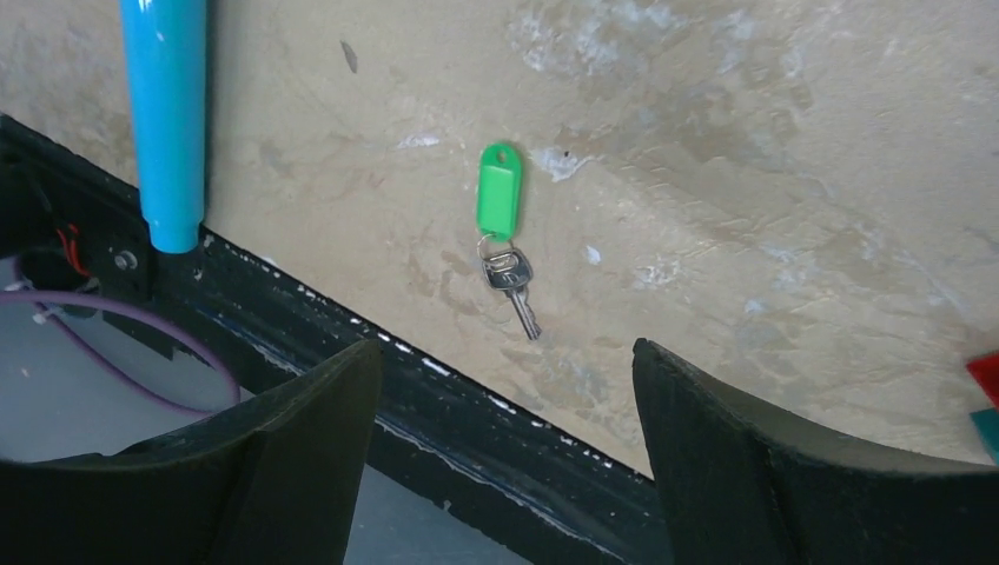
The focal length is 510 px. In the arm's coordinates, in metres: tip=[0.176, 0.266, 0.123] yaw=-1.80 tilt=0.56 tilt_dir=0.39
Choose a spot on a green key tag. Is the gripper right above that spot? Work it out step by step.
Green key tag: at (501, 171)
Going straight down, the gripper lands at: (585, 263)
Error right in the image ≈ -0.040 m
Error up in the image ≈ 0.044 m
Image right, in the arm's axes = (cos(yaw), sin(yaw)) = (cos(-1.80), sin(-1.80)) = (-0.227, -0.974)
Image up, in the arm's axes = (-sin(yaw), cos(yaw)) = (0.974, -0.227)
Move = error right × image right + error up × image up = -0.040 × (-0.227, -0.974) + 0.044 × (0.974, -0.227) = (0.052, 0.029) m
Target = tip + move = (0.176, 0.266) + (0.052, 0.029) = (0.228, 0.295) m
Length of the move = √(0.052² + 0.029²) = 0.060 m
Lined up (within 0.02 m)? 0.060 ≥ 0.02, so no
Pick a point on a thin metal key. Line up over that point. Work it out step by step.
Thin metal key: at (508, 271)
Going straight down, the gripper lands at: (585, 263)
Error right in the image ≈ -0.040 m
Error up in the image ≈ -0.008 m
Image right, in the arm's axes = (cos(yaw), sin(yaw)) = (cos(-1.80), sin(-1.80)) = (-0.227, -0.974)
Image up, in the arm's axes = (-sin(yaw), cos(yaw)) = (0.974, -0.227)
Move = error right × image right + error up × image up = -0.040 × (-0.227, -0.974) + (-0.008) × (0.974, -0.227) = (0.001, 0.041) m
Target = tip + move = (0.176, 0.266) + (0.001, 0.041) = (0.177, 0.307) m
Length of the move = √(0.001² + 0.041²) = 0.041 m
Lined up before moving (within 0.02 m)? 0.041 ≥ 0.02, so no
